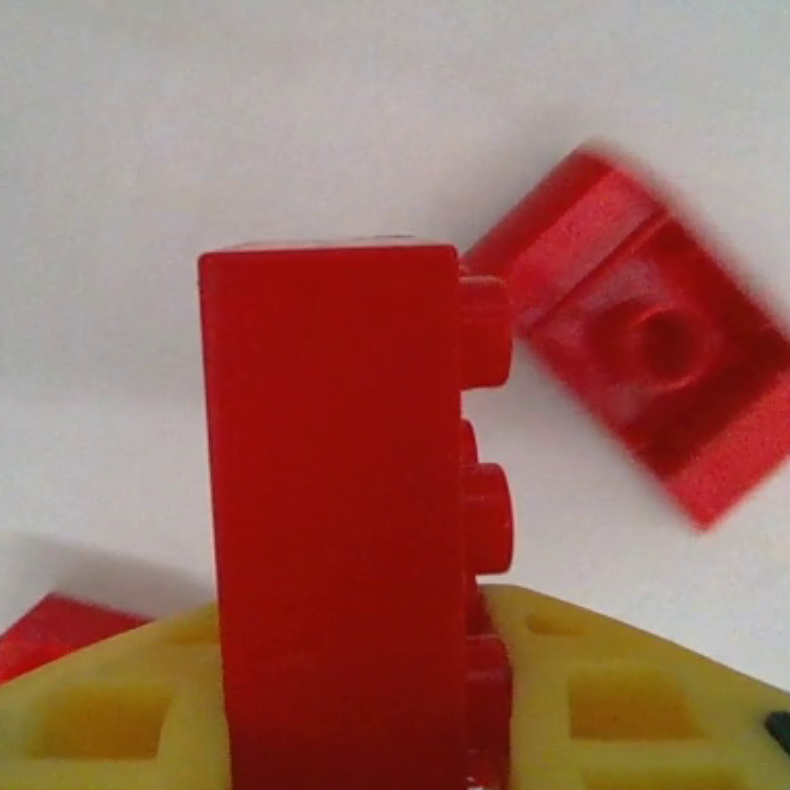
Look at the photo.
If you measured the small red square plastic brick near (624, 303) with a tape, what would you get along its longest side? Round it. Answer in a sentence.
It's 6 cm long.
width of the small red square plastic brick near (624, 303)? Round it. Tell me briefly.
Something like 3 cm.
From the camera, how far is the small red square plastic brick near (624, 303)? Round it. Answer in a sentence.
I'd say 13 cm.
